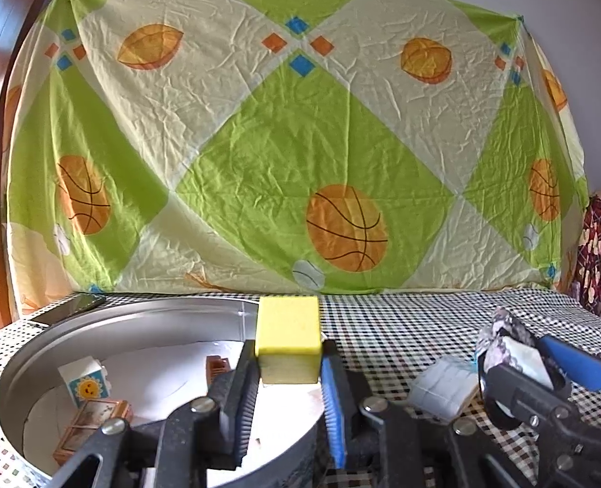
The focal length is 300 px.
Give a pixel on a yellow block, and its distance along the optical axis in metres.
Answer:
(289, 339), 0.105 metres

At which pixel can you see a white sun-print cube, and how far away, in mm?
(86, 382), 179 mm

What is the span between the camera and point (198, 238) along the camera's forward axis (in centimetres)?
52.1

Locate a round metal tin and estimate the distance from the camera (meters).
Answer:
[143, 318], 0.298 meters

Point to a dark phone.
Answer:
(70, 307)

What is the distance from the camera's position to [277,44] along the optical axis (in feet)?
1.537

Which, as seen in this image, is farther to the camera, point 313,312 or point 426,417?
point 426,417

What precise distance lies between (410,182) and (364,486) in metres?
0.504

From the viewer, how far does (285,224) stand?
517mm

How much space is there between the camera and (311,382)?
11.1cm

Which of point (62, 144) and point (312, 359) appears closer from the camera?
point (312, 359)

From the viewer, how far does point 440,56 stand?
505 millimetres

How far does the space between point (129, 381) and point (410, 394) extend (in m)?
0.265

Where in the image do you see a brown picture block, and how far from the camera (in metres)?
(94, 419), 0.146 metres

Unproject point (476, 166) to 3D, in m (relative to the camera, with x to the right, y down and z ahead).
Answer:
(0.374, -0.174, 0.539)

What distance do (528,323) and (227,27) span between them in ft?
2.554

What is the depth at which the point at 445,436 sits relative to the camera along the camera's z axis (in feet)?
0.202

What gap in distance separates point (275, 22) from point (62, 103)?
0.464 m

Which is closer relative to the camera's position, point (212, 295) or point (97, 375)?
point (97, 375)

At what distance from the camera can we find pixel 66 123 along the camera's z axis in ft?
1.403

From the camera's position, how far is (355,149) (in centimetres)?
50.9

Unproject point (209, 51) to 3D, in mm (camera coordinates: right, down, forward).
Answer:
(-164, -369, 455)
